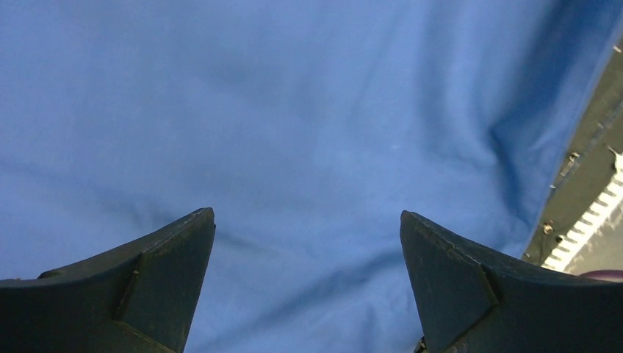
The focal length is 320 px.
Compute the depth of the surface at (x=444, y=70) in camera coordinates. Use millimetres. Return JSON.
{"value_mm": 240}
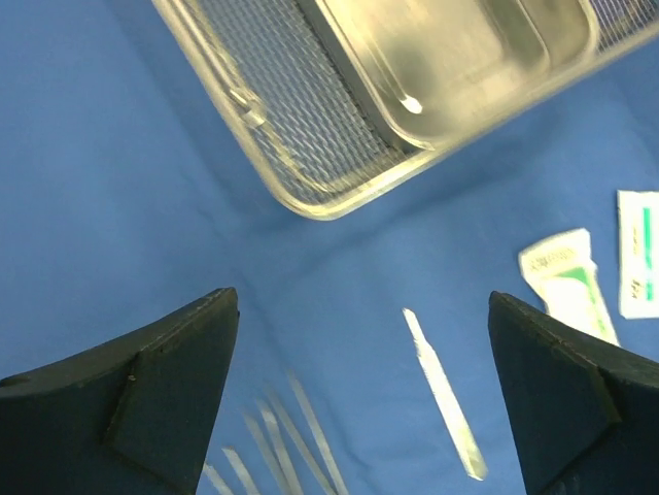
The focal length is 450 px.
Compute the depth of the surface at (x=321, y=143) in camera coordinates. Use millimetres. Return JSON.
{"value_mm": 300}
